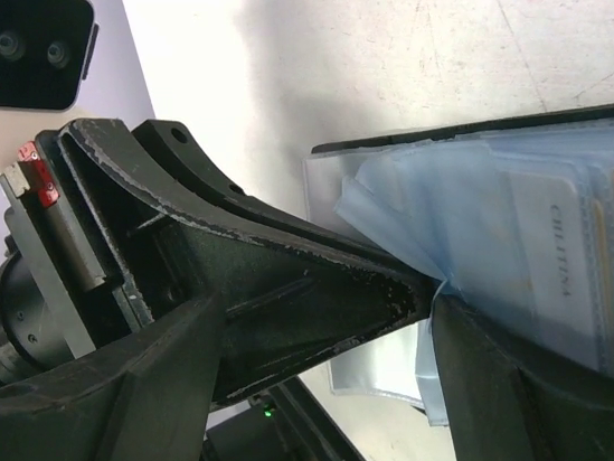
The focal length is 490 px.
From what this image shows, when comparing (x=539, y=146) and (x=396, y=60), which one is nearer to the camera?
(x=539, y=146)

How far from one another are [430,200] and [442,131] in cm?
2.1

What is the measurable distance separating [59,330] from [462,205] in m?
0.14

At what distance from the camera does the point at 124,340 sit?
0.333 feet

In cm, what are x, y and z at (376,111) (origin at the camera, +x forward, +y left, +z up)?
(15.8, -2.3, 3.9)

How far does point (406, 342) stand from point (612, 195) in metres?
0.11

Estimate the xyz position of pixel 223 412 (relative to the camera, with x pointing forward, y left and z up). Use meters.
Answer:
(0.408, 0.069, -0.152)

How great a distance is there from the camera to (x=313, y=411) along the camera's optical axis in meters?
0.34

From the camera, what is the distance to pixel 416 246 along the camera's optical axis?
0.14 meters

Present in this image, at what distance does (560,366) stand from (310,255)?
81 millimetres

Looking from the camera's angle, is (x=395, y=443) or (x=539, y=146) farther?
(x=395, y=443)

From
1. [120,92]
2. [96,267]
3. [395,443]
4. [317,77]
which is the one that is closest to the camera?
[96,267]

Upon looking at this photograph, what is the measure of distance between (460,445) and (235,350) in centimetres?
7.6

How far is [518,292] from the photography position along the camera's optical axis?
100mm

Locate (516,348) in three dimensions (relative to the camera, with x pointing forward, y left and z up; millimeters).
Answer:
(93, -41, -23)

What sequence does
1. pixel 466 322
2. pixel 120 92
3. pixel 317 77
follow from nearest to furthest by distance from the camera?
pixel 466 322 < pixel 317 77 < pixel 120 92

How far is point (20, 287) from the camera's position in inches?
6.87

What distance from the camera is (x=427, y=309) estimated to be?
14.5 centimetres

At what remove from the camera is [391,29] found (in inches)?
5.40

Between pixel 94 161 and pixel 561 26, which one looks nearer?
pixel 561 26

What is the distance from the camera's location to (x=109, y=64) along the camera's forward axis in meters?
0.52

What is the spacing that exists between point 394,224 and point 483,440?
66mm

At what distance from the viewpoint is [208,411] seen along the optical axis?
12.9cm
